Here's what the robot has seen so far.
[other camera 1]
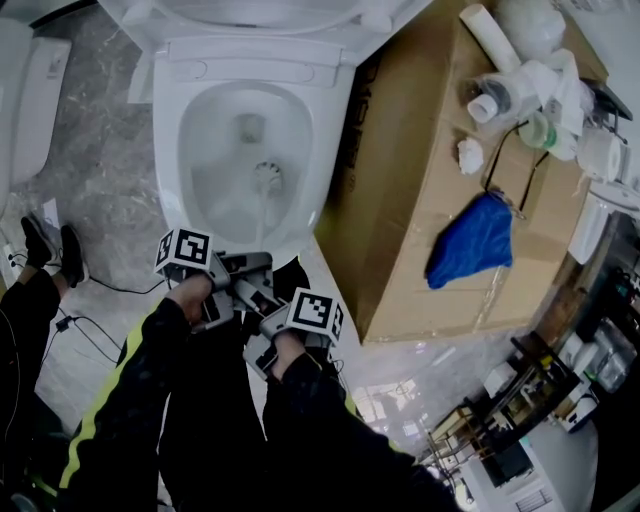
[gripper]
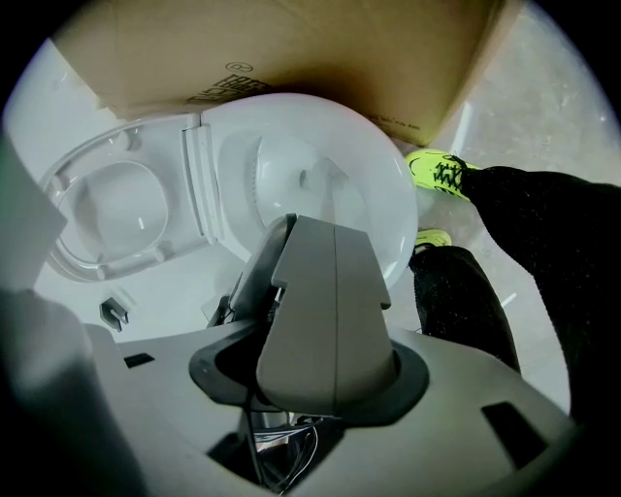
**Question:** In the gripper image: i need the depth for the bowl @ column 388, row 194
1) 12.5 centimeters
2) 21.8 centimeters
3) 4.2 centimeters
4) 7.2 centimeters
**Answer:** 1

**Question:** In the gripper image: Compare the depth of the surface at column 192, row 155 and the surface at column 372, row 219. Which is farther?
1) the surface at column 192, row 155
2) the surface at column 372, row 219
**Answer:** 1

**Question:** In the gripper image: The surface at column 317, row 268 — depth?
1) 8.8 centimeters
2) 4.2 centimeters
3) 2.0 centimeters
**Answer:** 1

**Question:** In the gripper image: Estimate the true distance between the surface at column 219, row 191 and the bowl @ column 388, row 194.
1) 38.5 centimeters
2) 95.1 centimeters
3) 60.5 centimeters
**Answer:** 1

